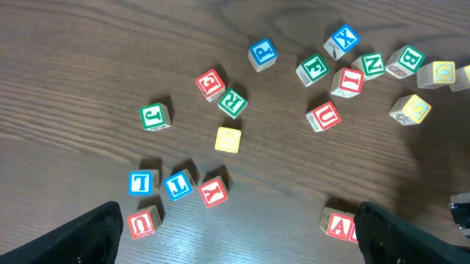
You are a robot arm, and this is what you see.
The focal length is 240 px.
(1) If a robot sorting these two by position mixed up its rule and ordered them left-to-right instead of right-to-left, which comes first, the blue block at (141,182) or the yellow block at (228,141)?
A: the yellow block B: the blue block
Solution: B
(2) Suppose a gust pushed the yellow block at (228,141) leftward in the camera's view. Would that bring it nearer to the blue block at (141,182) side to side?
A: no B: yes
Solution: B
